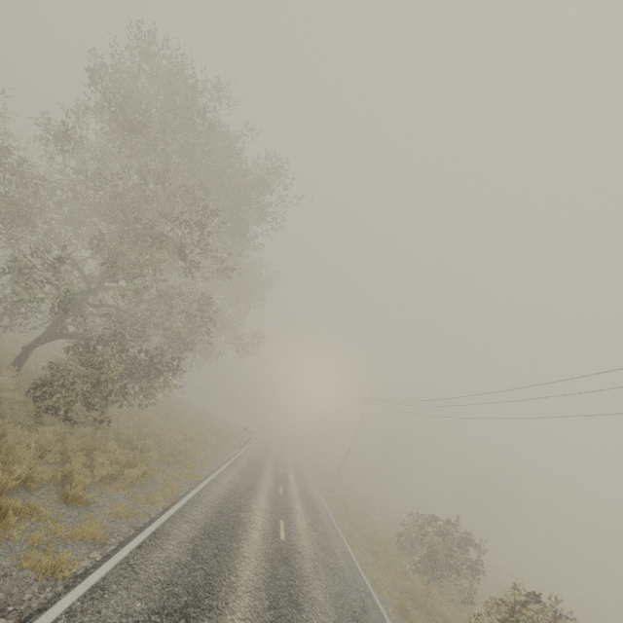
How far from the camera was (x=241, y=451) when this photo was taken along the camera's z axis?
1057 inches

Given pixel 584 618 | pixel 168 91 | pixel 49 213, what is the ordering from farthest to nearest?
pixel 584 618, pixel 49 213, pixel 168 91

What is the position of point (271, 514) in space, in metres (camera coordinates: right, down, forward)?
(-1.72, 8.62, 13.23)

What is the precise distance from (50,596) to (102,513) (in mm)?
3178

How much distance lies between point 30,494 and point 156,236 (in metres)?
9.30

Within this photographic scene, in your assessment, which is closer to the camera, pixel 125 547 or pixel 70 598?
pixel 70 598

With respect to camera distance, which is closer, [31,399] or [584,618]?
[31,399]

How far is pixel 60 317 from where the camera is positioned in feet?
50.4

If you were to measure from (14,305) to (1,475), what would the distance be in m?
14.4

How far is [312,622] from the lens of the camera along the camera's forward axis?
7.05 m

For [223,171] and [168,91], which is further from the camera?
[223,171]

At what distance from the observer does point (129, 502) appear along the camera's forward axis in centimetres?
880

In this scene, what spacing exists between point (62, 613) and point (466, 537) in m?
17.5

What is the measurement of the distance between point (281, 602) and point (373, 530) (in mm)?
15952

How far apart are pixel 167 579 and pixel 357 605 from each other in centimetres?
616

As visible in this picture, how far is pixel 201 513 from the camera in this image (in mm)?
9984

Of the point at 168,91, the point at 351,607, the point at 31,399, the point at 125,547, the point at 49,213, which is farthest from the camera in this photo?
the point at 49,213

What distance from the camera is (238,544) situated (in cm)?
897

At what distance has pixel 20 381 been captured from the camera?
43.5ft

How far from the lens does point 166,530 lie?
26.2 feet

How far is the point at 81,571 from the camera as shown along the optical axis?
18.1 ft
